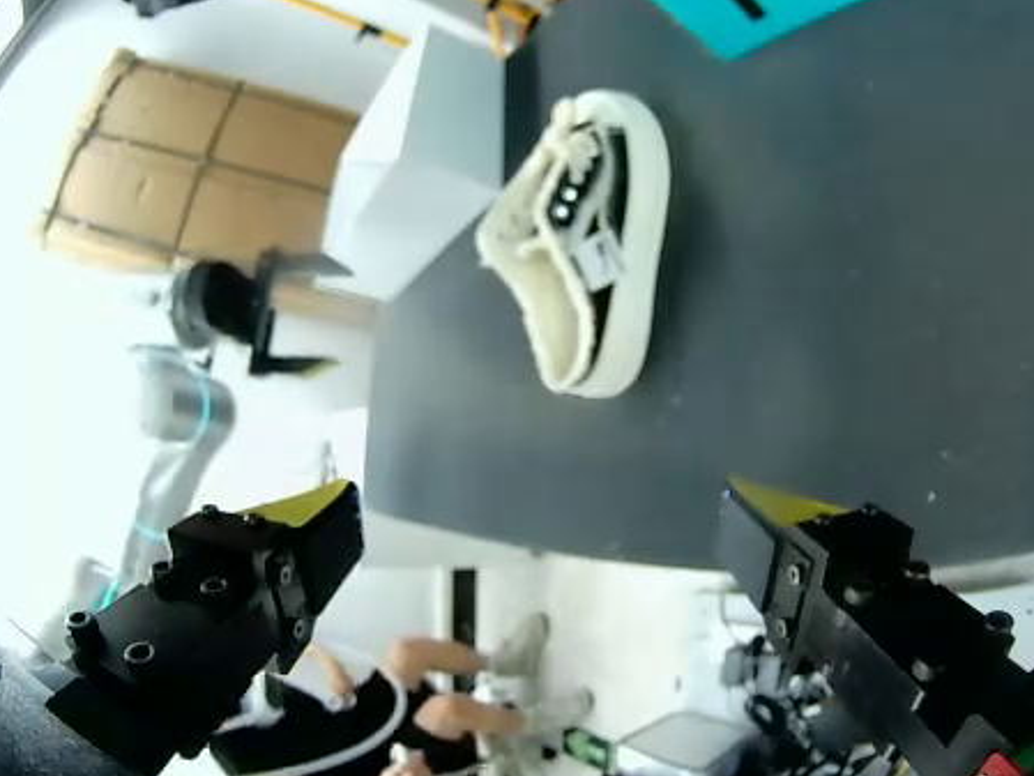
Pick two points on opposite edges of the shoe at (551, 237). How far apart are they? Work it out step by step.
Physical size ≈ 14.2 cm
Edge pixels: (478, 227), (660, 253)
Size in pixels = √((660 - 478)² + (253 - 227)²) = 184 px
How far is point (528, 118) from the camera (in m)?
0.576
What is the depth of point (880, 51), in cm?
22.5
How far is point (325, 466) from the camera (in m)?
1.455
